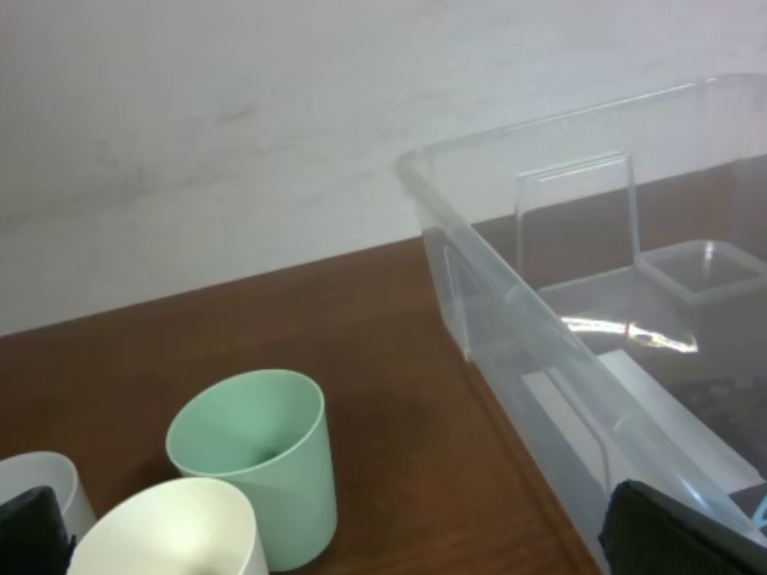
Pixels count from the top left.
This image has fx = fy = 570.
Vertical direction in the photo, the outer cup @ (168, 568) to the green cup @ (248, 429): up.
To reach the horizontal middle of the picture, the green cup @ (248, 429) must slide right.
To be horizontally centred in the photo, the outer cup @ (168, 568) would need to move right.
